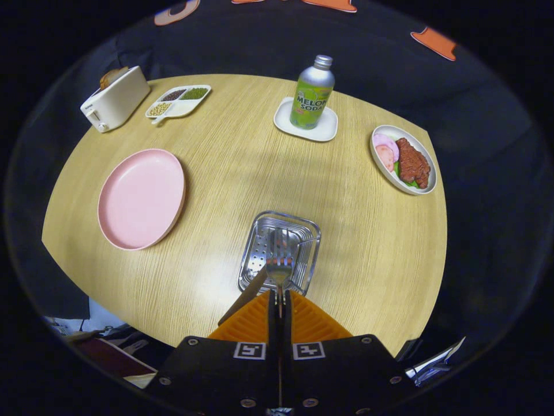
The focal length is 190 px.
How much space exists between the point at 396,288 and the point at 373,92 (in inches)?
26.31

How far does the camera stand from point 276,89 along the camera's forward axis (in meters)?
0.420

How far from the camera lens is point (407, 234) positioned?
311 millimetres

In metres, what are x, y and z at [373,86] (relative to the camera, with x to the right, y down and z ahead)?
(0.314, -0.470, 0.439)

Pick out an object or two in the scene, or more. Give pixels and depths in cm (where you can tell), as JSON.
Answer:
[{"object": "green soda bottle", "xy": [311, 93], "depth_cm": 25.5}, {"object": "wire cutlery holder", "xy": [259, 251]}, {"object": "cream toaster", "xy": [115, 99]}, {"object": "pink plate", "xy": [141, 198], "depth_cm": 28.7}, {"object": "small white tray", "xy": [328, 127], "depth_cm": 37.2}, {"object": "round wooden worktop", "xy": [229, 174], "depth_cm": 32.1}]

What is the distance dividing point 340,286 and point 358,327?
0.104 m

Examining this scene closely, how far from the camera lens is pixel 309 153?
350 millimetres

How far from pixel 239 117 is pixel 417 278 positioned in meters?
0.547

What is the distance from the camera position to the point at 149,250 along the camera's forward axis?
0.263 m

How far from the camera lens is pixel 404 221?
12.58 inches

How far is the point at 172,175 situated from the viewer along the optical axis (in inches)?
11.88

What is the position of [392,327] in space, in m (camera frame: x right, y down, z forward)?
(0.226, 0.264, 0.243)

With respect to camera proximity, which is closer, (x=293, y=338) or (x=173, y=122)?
(x=293, y=338)

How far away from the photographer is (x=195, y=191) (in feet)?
1.002

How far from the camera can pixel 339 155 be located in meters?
0.355

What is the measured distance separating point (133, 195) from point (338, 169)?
400mm

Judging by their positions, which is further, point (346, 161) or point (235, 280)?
point (346, 161)
